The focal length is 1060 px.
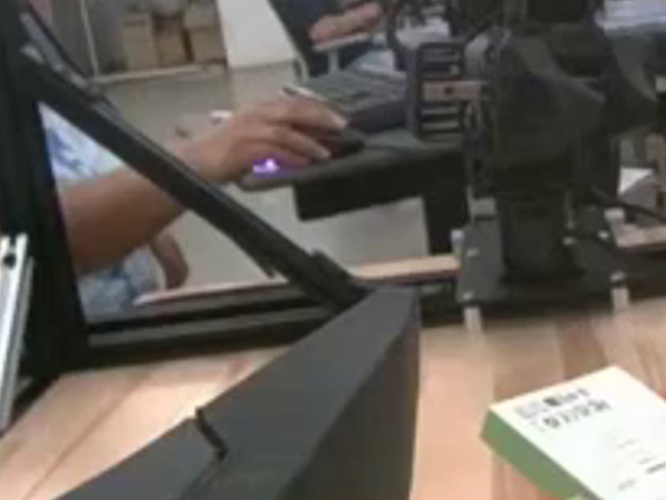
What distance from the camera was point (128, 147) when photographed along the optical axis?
788 millimetres

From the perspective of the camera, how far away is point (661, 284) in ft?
2.503

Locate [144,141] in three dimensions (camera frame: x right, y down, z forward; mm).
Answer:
(-131, -80, 788)

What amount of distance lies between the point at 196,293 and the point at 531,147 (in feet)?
1.327

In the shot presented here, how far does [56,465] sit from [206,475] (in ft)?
2.069

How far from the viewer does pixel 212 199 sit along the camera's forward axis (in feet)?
2.566

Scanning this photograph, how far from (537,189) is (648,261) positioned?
0.355 feet

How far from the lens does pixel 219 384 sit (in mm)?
750

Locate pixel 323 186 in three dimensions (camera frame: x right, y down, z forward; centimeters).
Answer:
(-0.7, -6.9, 113.9)

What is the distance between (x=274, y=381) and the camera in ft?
0.276

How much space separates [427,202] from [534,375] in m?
0.553

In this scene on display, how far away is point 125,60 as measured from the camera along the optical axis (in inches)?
191.61

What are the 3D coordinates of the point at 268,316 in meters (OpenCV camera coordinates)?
(-0.045, 0.048, 0.825)

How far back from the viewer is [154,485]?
0.226 feet

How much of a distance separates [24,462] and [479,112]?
34.6 centimetres

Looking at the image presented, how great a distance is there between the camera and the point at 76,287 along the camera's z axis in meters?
0.823

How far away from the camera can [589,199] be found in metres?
0.759
